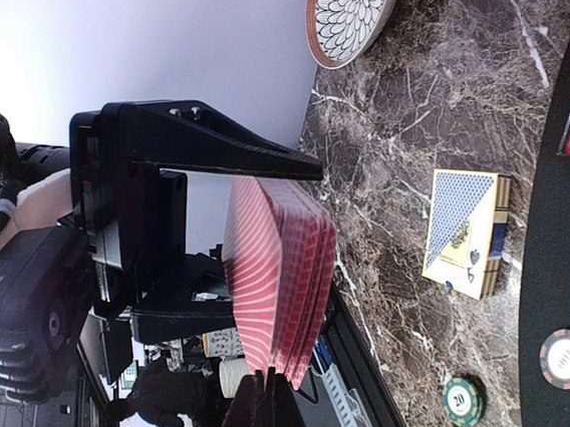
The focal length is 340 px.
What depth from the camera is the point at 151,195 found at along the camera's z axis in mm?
150

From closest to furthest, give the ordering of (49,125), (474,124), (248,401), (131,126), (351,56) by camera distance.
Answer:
(248,401), (131,126), (474,124), (351,56), (49,125)

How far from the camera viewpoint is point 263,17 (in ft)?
1.562

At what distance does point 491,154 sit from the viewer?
0.747 ft

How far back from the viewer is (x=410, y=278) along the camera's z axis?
1.037 ft

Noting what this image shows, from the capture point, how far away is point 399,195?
1.097ft

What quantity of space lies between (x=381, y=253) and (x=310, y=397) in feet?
0.944

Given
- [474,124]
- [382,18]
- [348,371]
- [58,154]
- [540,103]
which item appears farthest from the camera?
[348,371]

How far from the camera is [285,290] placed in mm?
98

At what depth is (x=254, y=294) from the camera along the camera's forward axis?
0.119 metres

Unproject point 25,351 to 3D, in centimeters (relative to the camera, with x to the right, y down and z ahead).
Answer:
(-5.8, 3.1, 5.7)

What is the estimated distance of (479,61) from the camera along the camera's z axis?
0.229 m

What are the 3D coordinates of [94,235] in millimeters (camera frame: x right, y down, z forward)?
(-80, 9, 129)

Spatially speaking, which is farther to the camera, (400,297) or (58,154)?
(400,297)

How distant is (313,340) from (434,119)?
0.255 m

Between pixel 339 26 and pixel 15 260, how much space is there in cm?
45.5

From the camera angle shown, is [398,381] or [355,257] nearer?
[398,381]

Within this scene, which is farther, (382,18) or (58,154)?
(382,18)

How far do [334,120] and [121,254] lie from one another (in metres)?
0.384

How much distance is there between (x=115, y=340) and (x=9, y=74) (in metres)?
0.790

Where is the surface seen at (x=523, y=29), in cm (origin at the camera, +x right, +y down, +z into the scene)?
(17.5, -13.2, 18.4)

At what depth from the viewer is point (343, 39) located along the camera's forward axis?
0.405 m

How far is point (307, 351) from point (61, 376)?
7.7cm
